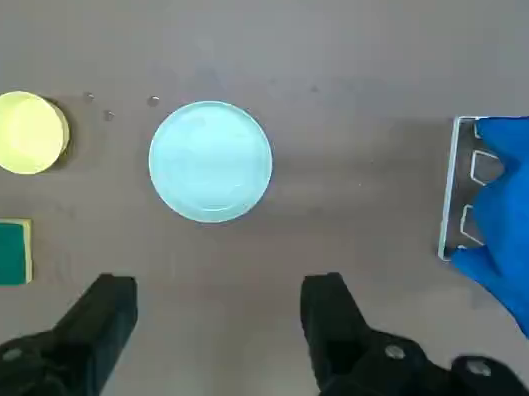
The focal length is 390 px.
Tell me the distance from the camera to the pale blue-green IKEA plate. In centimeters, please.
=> 59.1
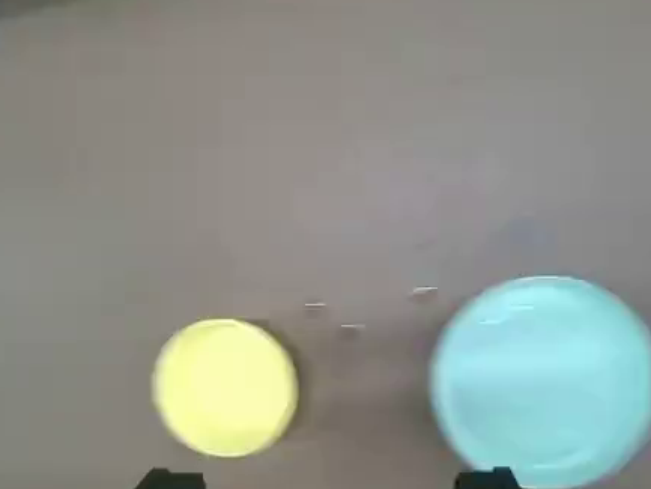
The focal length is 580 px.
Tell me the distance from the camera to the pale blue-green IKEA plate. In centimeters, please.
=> 50.3
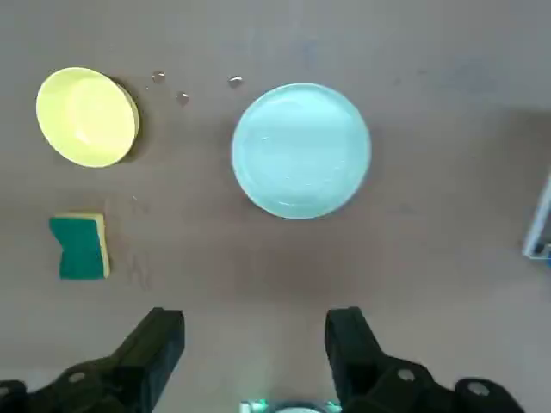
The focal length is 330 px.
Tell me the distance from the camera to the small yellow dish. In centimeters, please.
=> 43.5
